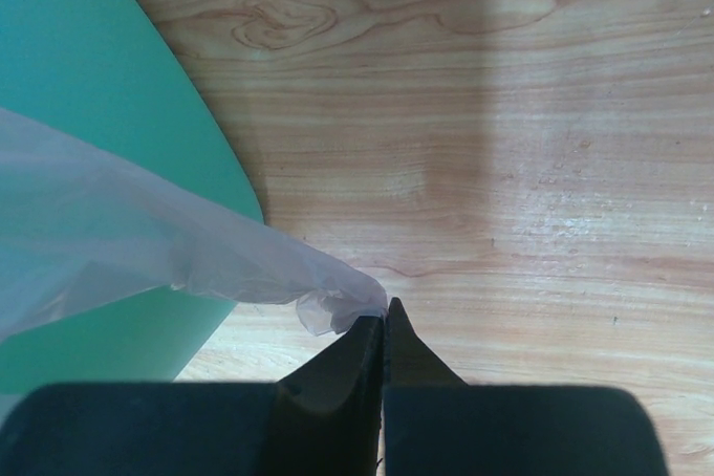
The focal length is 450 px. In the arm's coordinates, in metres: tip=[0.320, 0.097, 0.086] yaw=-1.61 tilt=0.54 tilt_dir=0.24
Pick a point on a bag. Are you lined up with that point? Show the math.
Bag: pixel (89, 233)
Where the gripper would land: (416, 241)
Offset right in the image ≈ -0.090 m
Offset up in the image ≈ 0.026 m
Image right, in the arm's axes = (cos(yaw), sin(yaw)) = (cos(-1.61), sin(-1.61)) = (-0.039, -0.999)
Image up, in the arm's axes = (-sin(yaw), cos(yaw)) = (0.999, -0.039)
Move = offset right × image right + offset up × image up = -0.090 × (-0.039, -0.999) + 0.026 × (0.999, -0.039) = (0.029, 0.089) m
New position = tip + move = (0.320, 0.097) + (0.029, 0.089) = (0.349, 0.186) m
Distance to move = √(0.029² + 0.089²) = 0.094 m
Lined up (within 0.02 m)? 0.094 ≥ 0.02, so no
